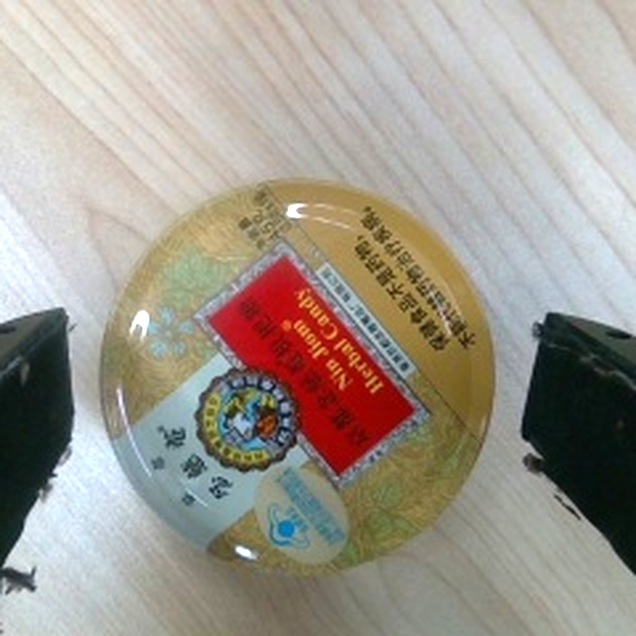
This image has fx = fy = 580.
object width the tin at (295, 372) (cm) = 7
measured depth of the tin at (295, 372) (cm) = 10
